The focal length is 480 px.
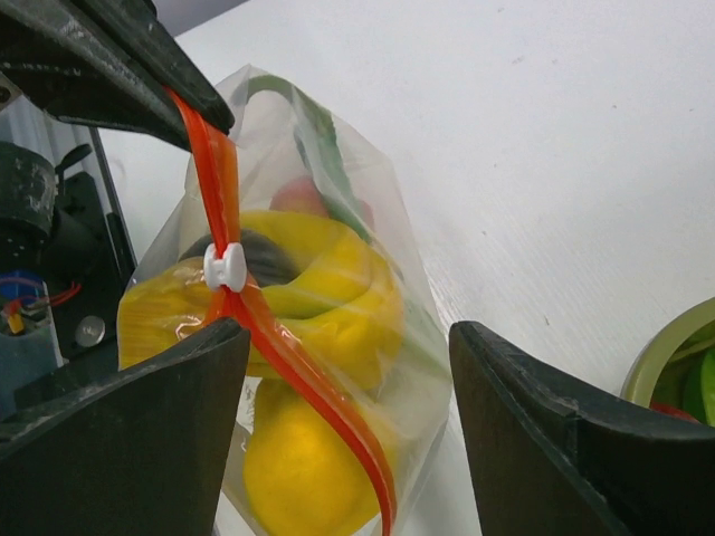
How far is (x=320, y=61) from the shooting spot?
0.530 metres

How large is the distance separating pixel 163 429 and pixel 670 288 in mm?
407

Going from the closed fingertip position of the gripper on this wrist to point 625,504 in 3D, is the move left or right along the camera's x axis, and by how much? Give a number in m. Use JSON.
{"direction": "right", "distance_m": 0.036}

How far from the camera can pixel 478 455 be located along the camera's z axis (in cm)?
11.6

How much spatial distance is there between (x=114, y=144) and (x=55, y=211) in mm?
147

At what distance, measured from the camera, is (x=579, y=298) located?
15.27 inches

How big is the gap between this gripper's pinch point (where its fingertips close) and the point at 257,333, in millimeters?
29

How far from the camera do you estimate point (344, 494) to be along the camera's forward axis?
0.171m

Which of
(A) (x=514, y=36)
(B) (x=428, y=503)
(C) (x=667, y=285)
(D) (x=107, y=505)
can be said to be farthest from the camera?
(A) (x=514, y=36)

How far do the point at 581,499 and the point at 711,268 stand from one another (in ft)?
1.319

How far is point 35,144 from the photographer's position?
553 millimetres

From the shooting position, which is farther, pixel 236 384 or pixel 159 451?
pixel 236 384

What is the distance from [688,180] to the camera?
40.9 centimetres

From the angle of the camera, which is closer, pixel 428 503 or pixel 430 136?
pixel 428 503

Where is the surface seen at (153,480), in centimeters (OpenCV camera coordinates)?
(-3.5, 3.6, 8.1)

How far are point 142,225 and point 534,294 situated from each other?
0.381 metres

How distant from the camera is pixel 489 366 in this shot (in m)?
0.107

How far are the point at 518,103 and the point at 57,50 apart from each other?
41.6cm

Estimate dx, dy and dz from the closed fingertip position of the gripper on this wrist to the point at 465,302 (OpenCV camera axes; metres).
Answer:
(0.093, 0.011, 0.253)

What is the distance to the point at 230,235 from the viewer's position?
5.89 inches

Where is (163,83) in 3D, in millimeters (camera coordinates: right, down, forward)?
(-57, -54, 140)

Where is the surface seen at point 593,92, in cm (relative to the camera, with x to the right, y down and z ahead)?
(22.5, -16.8, 45.7)

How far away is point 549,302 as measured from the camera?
0.391 meters

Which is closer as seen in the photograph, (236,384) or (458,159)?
(236,384)

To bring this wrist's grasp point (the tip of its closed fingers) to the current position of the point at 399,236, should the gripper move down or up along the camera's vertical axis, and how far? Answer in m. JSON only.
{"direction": "up", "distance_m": 0.046}

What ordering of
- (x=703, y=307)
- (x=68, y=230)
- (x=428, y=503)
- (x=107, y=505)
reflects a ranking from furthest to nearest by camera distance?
(x=68, y=230) > (x=428, y=503) > (x=703, y=307) > (x=107, y=505)

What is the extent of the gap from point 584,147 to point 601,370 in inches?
7.92
